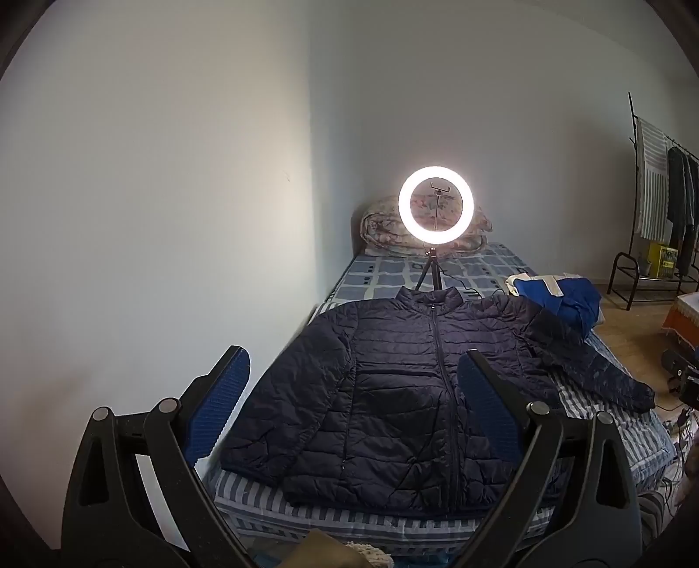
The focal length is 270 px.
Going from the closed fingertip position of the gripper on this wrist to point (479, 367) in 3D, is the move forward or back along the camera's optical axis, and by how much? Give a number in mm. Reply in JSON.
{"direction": "back", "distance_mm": 37}

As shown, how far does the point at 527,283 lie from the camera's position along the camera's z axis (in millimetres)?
769

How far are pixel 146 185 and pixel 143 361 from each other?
0.22m

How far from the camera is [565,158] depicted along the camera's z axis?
1345 millimetres

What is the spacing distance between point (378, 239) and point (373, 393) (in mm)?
1110

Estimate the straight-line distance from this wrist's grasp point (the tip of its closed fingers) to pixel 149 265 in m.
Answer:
0.30

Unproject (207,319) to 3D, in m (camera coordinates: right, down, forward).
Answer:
(-0.236, 0.068, 0.400)

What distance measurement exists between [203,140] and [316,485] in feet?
1.83

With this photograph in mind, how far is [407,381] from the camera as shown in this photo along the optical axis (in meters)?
0.54

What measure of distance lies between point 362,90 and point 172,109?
1629mm

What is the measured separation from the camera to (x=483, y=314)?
2.530ft

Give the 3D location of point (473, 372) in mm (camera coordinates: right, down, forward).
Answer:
(50, 38, 97)

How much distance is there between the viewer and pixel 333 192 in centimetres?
109.2

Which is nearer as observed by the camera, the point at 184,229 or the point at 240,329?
the point at 184,229

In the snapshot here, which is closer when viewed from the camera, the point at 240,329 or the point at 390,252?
the point at 240,329

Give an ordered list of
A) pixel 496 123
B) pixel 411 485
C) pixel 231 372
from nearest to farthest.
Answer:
pixel 231 372, pixel 411 485, pixel 496 123

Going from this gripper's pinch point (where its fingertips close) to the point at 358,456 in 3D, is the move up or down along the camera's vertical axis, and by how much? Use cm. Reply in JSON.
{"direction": "down", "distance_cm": 26.4}

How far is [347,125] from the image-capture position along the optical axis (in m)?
1.25

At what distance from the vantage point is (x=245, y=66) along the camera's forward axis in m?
0.39

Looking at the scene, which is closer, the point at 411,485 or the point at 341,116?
the point at 411,485

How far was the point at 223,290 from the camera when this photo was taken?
0.45 m

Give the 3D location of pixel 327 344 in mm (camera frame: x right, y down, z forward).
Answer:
(-58, 172, 682)

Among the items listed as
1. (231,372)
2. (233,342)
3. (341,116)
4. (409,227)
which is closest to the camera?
(231,372)

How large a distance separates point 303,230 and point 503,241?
1.53 meters

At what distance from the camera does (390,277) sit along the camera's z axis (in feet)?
4.04

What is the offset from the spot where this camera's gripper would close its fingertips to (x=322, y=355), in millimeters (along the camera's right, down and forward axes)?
(-68, 157, 518)

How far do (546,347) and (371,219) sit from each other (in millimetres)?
1137
